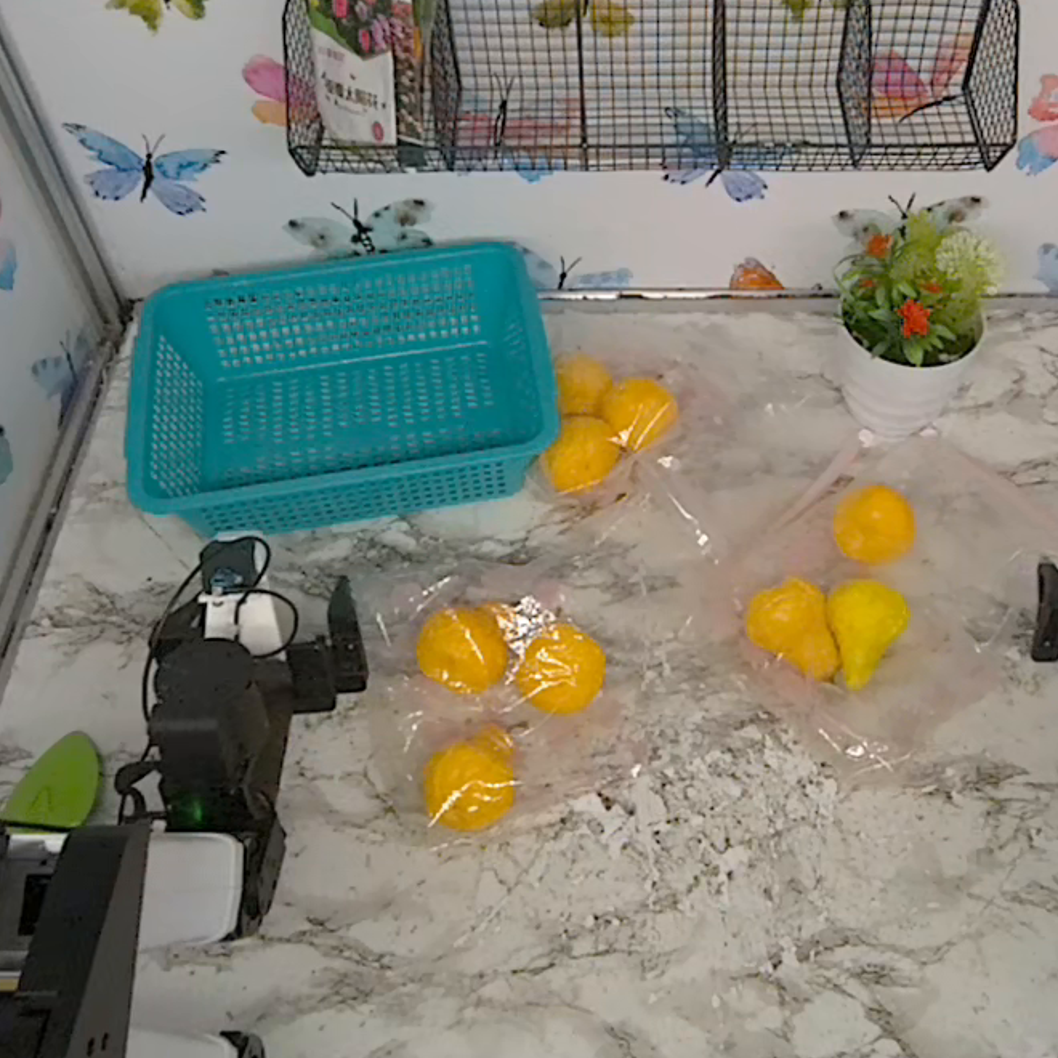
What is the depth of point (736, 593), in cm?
99.9
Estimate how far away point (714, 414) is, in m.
1.14
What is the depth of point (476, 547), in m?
1.05
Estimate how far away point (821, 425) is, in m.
1.14
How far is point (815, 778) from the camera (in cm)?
92.0
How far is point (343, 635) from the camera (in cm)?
84.1
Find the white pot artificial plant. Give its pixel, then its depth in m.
(914, 314), 1.014 m
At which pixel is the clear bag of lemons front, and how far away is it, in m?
(496, 693), 0.904 m
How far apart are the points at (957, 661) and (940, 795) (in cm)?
10.4
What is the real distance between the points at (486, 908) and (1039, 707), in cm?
45.2
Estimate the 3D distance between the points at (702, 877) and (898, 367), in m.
0.44
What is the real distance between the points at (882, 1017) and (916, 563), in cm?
37.4
